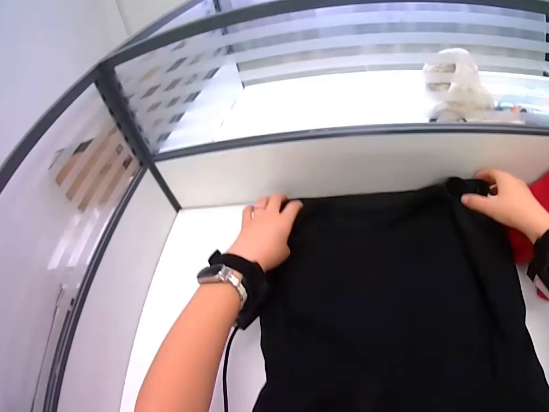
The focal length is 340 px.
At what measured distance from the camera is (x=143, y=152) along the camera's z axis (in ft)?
1.911

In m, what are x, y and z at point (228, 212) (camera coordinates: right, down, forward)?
(-0.093, 0.013, 0.669)

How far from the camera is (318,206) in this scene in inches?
20.99

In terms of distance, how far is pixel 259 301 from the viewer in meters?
0.416

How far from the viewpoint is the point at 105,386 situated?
0.434m

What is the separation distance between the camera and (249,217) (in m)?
0.500

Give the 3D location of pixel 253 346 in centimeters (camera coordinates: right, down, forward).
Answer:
(-3.6, 18.7, 42.8)

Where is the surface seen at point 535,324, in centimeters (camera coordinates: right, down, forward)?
(32.3, 14.9, 30.8)

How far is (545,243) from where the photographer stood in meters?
0.287

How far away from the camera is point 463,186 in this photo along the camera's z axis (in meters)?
0.450

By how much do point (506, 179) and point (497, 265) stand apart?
4.79 inches

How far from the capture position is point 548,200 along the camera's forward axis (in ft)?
1.339

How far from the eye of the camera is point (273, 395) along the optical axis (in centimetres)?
36.7
